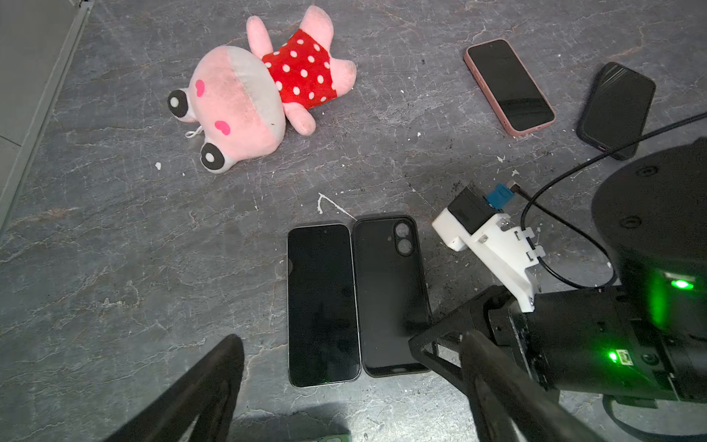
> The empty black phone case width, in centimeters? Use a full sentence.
The span of the empty black phone case from edge to edge is 7.7 cm.
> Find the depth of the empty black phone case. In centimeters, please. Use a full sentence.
In camera coordinates, the empty black phone case has a depth of 26.7 cm.
